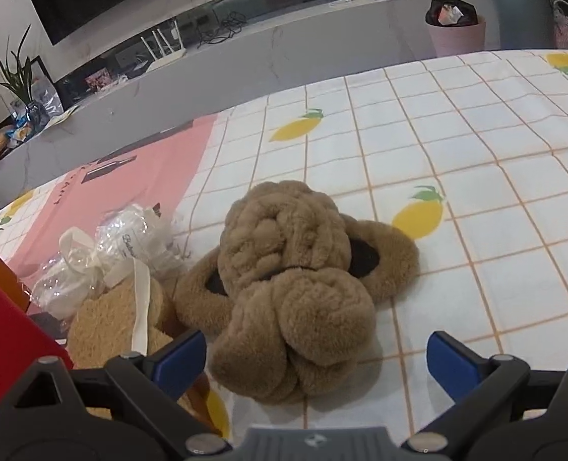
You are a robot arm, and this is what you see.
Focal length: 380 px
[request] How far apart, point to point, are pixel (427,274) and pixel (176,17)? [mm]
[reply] 1819 millimeters
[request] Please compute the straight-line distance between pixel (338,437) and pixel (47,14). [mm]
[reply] 2153 millimeters
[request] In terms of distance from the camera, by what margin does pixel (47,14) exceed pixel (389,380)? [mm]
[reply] 1247 millimeters
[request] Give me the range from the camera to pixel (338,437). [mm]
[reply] 57 millimeters
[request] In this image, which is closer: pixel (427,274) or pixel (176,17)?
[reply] pixel (427,274)
